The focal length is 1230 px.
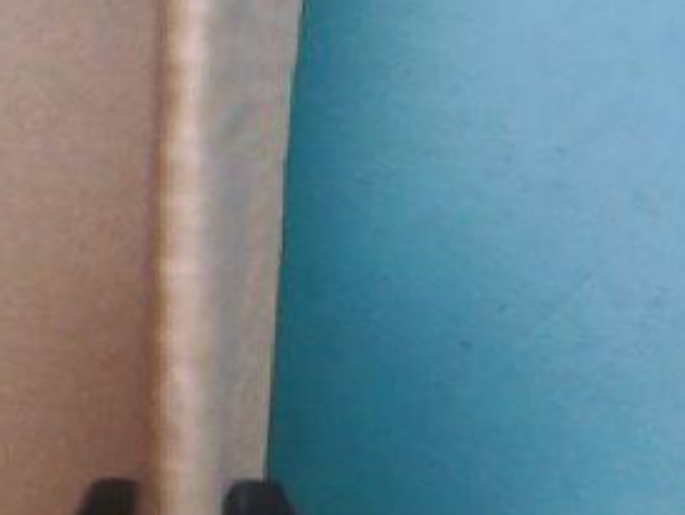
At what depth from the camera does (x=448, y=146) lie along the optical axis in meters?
0.240

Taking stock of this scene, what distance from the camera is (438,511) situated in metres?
0.240

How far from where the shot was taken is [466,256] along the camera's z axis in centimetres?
24.0

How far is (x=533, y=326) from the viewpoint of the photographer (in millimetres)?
240

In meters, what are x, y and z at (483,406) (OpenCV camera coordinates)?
(0.026, 0.028, 0.240)

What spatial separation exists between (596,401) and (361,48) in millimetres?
80

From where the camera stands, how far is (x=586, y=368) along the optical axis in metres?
0.240

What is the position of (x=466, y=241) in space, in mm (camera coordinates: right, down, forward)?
(23, -3, 240)

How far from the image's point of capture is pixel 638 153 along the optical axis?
0.784 ft

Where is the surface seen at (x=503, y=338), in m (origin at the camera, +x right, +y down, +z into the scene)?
(0.030, 0.015, 0.240)

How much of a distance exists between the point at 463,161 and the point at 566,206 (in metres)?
0.020

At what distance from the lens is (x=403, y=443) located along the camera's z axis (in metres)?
0.241

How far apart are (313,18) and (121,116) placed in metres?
0.054

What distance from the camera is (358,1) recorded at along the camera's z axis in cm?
24.1

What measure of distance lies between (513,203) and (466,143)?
0.014m

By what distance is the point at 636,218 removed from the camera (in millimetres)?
239

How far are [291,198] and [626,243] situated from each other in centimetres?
6.2

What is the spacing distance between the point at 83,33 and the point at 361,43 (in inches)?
2.35
